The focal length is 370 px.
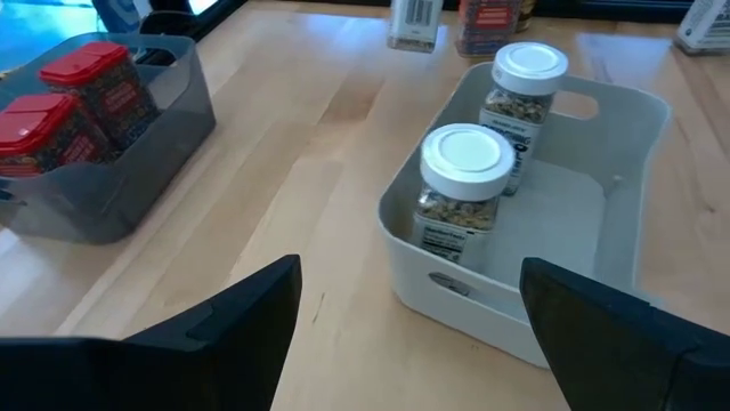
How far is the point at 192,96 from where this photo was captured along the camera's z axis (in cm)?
34.4

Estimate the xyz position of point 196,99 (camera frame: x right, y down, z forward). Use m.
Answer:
(-0.164, -0.104, 0.350)

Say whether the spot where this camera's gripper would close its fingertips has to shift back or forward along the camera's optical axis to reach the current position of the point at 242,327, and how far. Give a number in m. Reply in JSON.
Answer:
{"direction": "back", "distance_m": 0.041}

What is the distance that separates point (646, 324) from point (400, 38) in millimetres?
337

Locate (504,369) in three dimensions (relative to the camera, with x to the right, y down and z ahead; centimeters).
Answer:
(8.2, 9.6, 22.0)

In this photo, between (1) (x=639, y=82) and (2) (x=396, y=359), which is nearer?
(2) (x=396, y=359)

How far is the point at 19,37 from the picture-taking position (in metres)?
2.613

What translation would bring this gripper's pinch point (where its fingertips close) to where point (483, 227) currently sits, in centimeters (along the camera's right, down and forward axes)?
(4.8, -1.0, 7.9)

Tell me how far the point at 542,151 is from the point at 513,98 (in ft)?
0.319

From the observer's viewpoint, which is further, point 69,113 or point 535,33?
point 535,33

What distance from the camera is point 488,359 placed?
224mm

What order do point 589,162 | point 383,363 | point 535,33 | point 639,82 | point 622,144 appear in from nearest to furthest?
point 383,363 → point 622,144 → point 589,162 → point 639,82 → point 535,33

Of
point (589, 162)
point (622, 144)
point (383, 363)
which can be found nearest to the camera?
point (383, 363)

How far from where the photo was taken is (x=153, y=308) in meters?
0.257

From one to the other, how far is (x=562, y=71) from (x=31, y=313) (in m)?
0.395

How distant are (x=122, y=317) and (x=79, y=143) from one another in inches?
5.70

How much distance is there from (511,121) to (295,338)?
0.205 m

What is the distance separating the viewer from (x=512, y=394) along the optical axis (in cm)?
21.1

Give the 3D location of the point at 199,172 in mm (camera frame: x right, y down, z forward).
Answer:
(-159, -34, 346)

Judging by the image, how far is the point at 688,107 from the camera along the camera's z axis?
0.375m

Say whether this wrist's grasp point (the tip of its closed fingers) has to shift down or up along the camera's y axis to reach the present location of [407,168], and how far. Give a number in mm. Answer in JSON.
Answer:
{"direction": "up", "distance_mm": 44}

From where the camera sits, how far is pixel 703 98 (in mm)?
384

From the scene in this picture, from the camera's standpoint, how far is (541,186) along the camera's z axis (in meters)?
0.309

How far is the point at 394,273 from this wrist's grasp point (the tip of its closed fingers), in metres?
0.114

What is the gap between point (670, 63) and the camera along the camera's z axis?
0.432 metres

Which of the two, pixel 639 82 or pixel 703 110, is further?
pixel 639 82

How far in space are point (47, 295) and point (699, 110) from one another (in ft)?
1.981
